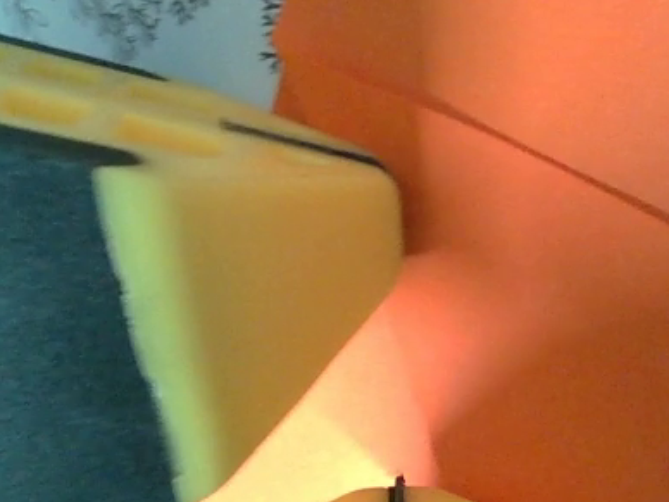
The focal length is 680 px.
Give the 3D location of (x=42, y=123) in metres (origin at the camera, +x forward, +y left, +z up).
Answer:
(0.066, 0.027, 0.012)

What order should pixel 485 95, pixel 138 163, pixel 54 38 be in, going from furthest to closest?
1. pixel 54 38
2. pixel 485 95
3. pixel 138 163

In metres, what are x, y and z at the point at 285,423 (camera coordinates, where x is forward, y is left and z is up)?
(0.114, 0.008, -0.029)

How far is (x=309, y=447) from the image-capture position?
0.367ft

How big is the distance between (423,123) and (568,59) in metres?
0.020

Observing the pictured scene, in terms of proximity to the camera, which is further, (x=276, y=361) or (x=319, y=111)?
(x=319, y=111)

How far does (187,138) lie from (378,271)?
0.028 meters

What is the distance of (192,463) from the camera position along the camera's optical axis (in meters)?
0.065

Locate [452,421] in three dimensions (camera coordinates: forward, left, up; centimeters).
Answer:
(9.3, -1.7, -2.4)

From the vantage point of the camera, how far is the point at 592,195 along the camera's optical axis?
0.243ft

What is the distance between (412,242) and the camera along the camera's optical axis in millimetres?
90

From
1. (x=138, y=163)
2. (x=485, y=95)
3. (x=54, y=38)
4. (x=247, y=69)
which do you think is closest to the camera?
(x=138, y=163)

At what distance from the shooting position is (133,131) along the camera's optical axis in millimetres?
70

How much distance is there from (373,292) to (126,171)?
0.123ft

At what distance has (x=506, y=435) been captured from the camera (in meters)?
0.088

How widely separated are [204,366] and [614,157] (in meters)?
0.048

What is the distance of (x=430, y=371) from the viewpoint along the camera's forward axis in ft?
0.306

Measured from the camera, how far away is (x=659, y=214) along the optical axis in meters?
0.070

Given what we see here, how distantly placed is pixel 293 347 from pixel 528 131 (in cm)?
3.6

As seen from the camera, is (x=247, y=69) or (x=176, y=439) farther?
(x=247, y=69)

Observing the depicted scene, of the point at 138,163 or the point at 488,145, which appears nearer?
the point at 138,163

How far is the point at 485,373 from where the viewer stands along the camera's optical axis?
0.088m
